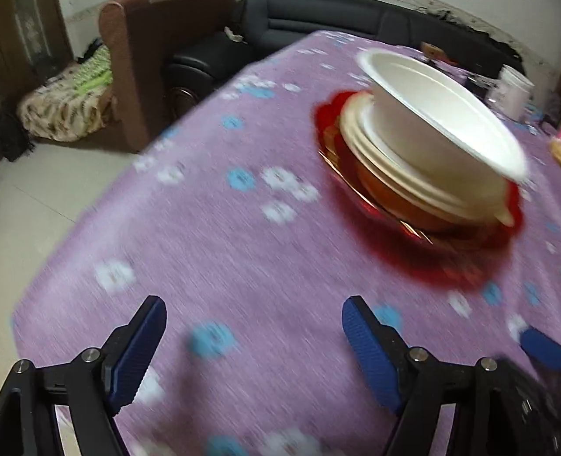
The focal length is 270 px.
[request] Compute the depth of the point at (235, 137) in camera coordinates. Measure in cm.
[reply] The point at (235, 137) sits about 23.8cm away.
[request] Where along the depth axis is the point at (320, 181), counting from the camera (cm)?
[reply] Around 21.7cm.
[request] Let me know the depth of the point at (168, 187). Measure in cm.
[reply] 19.3cm or so.
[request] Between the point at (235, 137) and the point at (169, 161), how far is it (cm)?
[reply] Straight line: 6.6cm.
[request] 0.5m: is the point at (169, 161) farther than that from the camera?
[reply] no
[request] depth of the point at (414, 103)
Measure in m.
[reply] Close to 0.197m.
